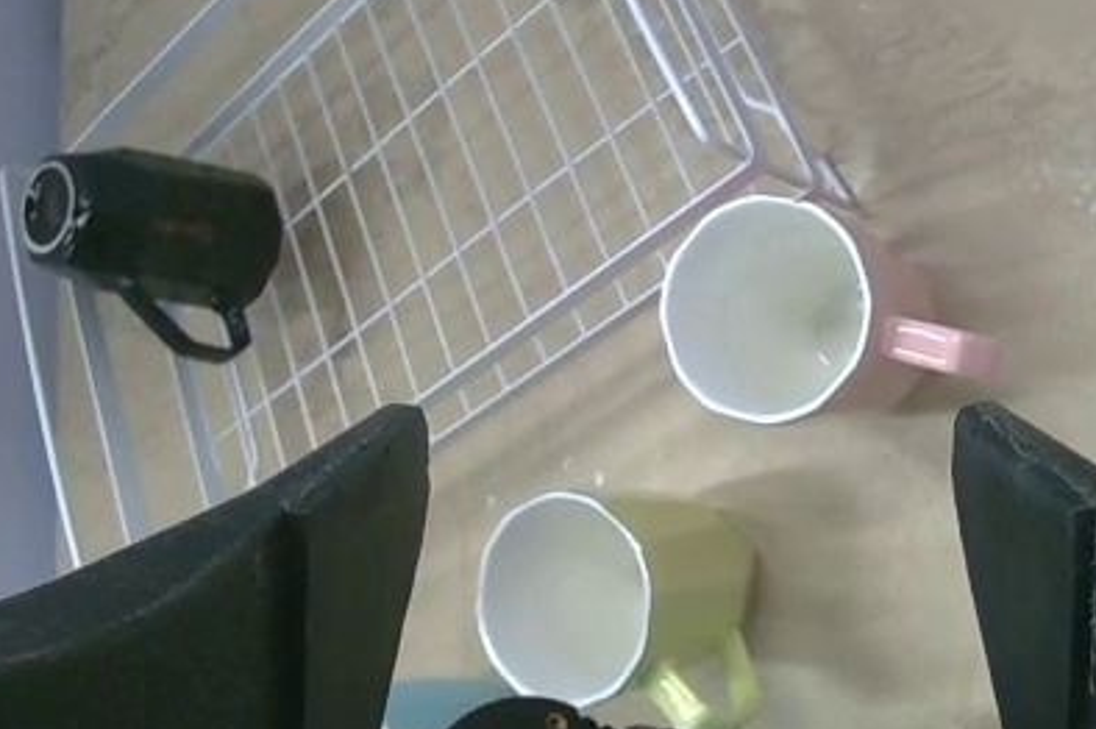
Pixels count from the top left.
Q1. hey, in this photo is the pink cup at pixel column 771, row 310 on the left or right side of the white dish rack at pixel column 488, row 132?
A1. Right.

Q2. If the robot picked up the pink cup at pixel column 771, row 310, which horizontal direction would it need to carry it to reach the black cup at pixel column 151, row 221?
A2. Left.

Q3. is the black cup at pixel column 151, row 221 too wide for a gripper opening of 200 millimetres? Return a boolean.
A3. False

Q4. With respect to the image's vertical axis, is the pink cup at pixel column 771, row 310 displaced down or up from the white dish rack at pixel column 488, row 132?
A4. Down.

